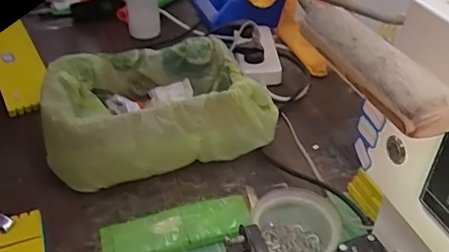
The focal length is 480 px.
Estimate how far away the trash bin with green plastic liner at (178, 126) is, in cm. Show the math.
Edge pixels: (43, 137), (275, 106)
Real size ≈ 34.1 cm
Size in pixels = sqrt((275 - 43)^2 + (137 - 106)^2) = 234 px
Distance = focal length * real size / size in pixels = 480 * 34.1 / 234 = 69.9 cm
